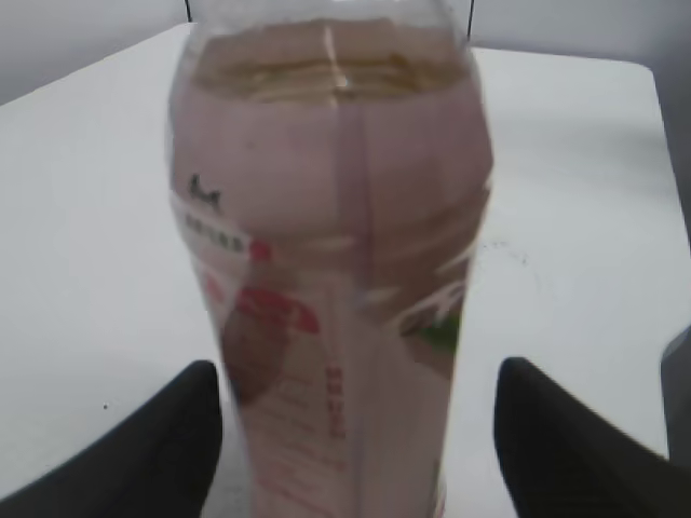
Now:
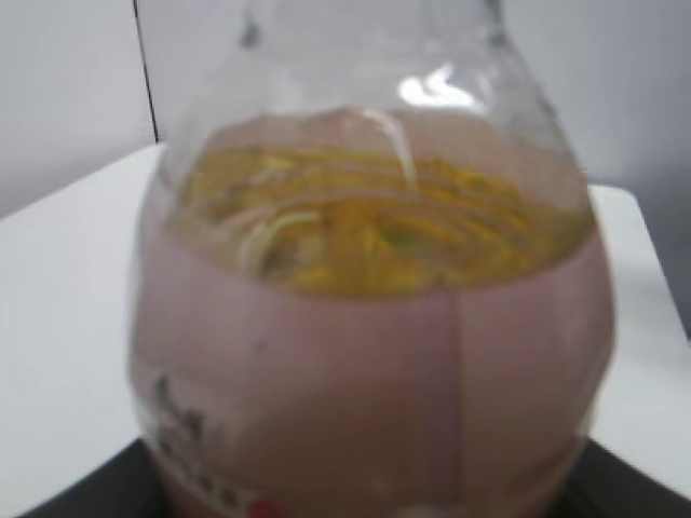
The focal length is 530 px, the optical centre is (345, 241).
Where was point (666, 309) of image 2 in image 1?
[658, 155]
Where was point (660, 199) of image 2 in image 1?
[676, 69]
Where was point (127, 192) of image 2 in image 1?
[166, 62]
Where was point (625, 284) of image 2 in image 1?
[624, 136]
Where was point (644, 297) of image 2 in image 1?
[639, 146]
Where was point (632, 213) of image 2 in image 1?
[645, 79]
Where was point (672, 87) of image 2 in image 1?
out of view
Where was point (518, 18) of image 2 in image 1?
out of view
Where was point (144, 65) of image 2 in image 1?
out of view
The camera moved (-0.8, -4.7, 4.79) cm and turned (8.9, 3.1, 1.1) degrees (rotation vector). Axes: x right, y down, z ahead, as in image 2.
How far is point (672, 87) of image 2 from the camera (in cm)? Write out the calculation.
Same point in image 1: out of view, so can't triangulate
Depth by eye ~ 44.6 cm
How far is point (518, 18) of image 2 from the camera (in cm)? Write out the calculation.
Same point in image 1: out of view, so can't triangulate
Depth by eye ~ 47.8 cm
